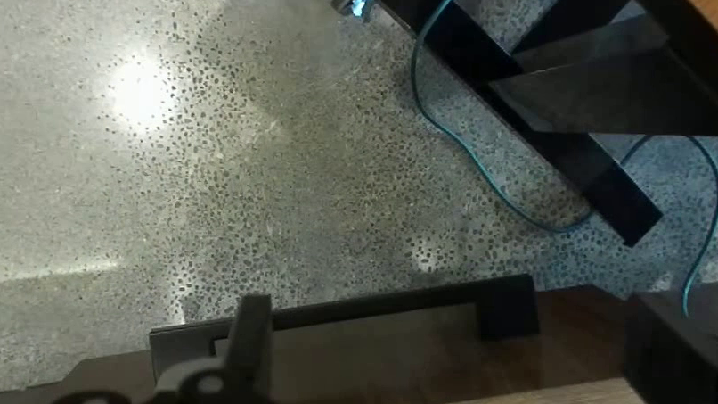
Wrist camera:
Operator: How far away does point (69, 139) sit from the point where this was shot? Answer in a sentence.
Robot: Seen from the camera, point (69, 139) lies at a depth of 104.3 centimeters.
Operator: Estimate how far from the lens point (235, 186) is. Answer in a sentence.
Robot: Point (235, 186) is at a depth of 107.8 centimeters.
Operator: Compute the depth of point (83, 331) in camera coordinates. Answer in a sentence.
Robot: The depth of point (83, 331) is 107.8 centimeters.
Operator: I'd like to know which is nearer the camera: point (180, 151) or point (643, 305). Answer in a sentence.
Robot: Comparing how far point (180, 151) and point (643, 305) are from the camera, the nearer is point (643, 305).
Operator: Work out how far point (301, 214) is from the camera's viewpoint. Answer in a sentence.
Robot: From where the picture was taken, point (301, 214) is about 109.6 centimeters away.
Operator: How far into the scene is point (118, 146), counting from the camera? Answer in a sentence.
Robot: The distance between the camera and point (118, 146) comes out to 105.1 centimeters.
